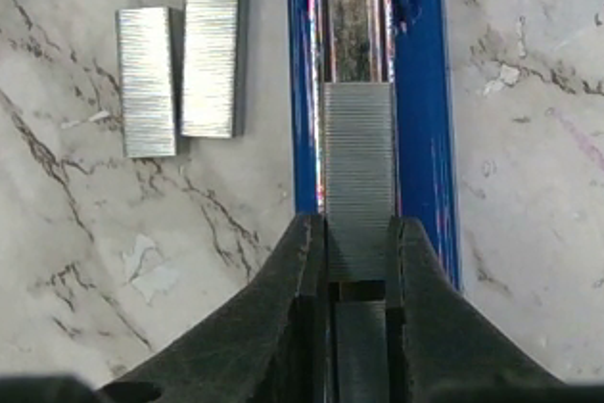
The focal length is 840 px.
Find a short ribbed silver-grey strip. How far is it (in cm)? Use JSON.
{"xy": [139, 22], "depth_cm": 18.3}
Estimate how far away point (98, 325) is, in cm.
19.4
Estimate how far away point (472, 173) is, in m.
0.185
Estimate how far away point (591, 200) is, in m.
0.184
